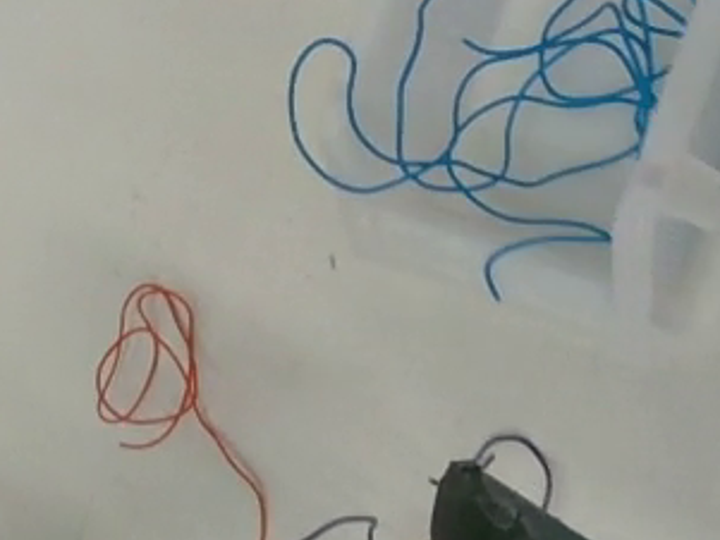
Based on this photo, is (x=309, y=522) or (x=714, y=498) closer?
(x=714, y=498)

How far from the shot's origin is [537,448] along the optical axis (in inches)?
15.49

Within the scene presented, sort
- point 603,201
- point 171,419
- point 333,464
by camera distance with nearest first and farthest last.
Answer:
point 603,201 → point 333,464 → point 171,419

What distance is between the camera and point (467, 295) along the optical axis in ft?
1.361

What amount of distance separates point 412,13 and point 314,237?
0.395ft

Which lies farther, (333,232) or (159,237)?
(159,237)

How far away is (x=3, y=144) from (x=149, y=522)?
0.763ft

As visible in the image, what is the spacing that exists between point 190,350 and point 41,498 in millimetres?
133

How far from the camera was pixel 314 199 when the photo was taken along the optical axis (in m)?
0.456

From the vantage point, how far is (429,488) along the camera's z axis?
41.5 cm

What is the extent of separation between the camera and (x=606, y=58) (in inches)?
15.37

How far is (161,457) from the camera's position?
49.0 centimetres

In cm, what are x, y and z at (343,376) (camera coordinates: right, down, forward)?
(-0.8, 4.6, 44.1)

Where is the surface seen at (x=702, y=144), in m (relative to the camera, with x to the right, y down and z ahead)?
(0.104, -0.038, 0.341)

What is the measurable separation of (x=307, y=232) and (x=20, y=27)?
23.4 cm

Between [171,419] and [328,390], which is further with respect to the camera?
[171,419]

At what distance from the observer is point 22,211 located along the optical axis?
0.557 meters

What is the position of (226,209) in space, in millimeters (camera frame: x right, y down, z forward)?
(-64, -28, 482)

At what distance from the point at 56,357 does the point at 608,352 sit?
0.292m

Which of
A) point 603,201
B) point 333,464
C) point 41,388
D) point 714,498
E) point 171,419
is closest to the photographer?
point 714,498

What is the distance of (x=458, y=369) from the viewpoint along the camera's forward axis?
413mm

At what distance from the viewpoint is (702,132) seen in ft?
1.105

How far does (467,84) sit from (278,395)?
0.155 m
